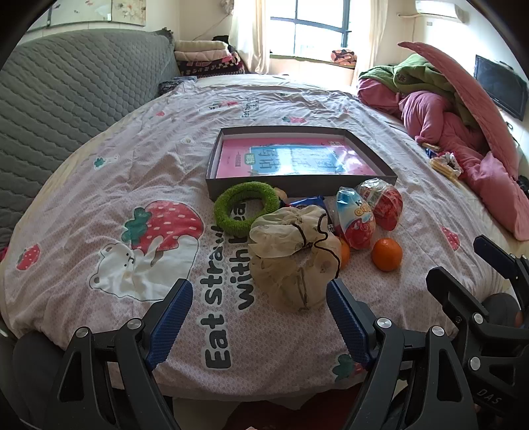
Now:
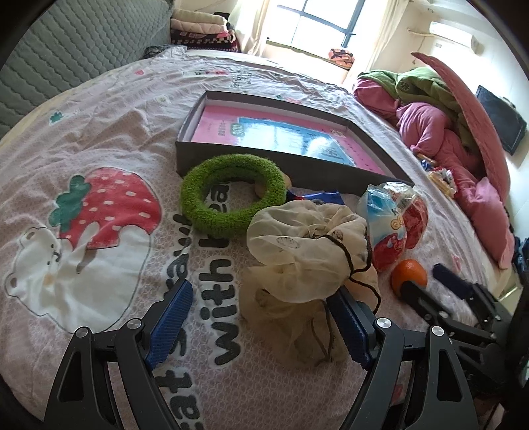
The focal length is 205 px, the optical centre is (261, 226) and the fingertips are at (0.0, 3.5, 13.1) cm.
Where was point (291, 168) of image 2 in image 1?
[288, 184]
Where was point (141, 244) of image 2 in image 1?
[192, 245]
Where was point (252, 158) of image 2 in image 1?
[255, 184]
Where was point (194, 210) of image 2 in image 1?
[223, 221]
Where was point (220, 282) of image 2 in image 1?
[242, 262]
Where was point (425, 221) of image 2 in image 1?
[397, 205]
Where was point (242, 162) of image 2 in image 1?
[250, 187]
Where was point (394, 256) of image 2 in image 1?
[362, 235]
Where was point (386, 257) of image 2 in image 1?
[356, 236]
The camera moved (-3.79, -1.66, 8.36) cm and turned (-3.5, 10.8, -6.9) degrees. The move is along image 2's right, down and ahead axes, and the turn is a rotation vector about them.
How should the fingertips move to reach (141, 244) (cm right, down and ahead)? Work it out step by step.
In image 1: (192, 245)
Lens distortion: too large to triangulate
Estimated depth ≈ 12.4 cm
Right of the camera ≈ -8.3 cm
Down from the camera ≈ 1.3 cm
From the fingertips = (right, down, depth) − fingertips = (-8.3, 1.3, 12.4) − (0.0, 3.5, 13.1) = (-8.3, -2.2, -0.7) cm
Is that point where the fingertips would close? no
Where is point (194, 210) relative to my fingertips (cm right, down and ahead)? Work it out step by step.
In image 1: (223, 221)
Lens distortion: too large to triangulate
Estimated depth ≈ 13.7 cm
Right of the camera = (x − centre x) × depth / focal length = (194 − 261) × 13.7 / 205 = -4.5 cm
Down from the camera = (y − centre y) × depth / focal length = (210 − 226) × 13.7 / 205 = -1.1 cm
From the fingertips = (right, down, depth) − fingertips = (-4.5, -1.1, 13.7) − (0.0, 3.5, 13.1) = (-4.5, -4.6, 0.6) cm
Is that point where the fingertips would close? no
